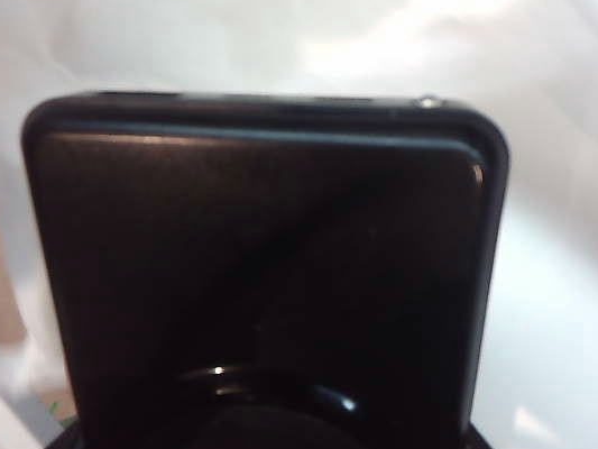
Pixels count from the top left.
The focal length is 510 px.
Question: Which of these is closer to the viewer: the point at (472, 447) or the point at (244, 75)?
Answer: point at (472, 447)

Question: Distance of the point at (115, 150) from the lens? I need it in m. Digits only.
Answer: 0.071

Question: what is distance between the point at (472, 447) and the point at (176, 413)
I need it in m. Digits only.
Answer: 0.047

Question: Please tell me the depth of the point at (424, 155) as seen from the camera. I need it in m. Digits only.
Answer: 0.065

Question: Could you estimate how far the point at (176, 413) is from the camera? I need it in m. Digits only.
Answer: 0.082

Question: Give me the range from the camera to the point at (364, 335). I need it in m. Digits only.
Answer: 0.074

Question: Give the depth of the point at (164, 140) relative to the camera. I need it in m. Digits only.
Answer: 0.070

